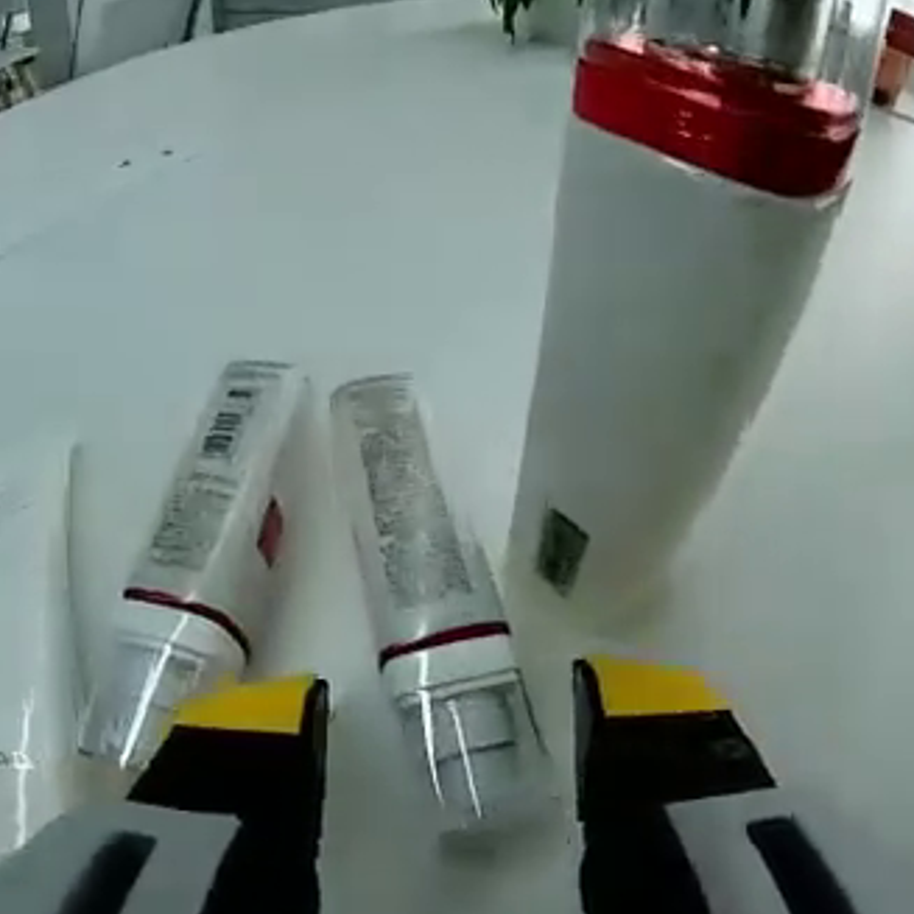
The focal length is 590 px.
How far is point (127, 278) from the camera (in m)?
0.263
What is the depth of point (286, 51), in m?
0.675
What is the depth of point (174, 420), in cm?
19.4
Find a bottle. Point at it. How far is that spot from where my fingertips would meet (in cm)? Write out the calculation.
Where the fingertips would meet: at (438, 624), depth ≈ 12.4 cm
Bottle: at (451, 675), depth ≈ 10.8 cm
Forward = object depth - fingertip depth = 10.8 - 12.4 = -1.6 cm
Right of the fingertips ≈ 0.3 cm
Down from the fingertips ≈ 0.5 cm
Straight-line distance = √(forward² + right² + down²) = √((-1.6)² + 0.3² + 0.5²) = 1.7 cm
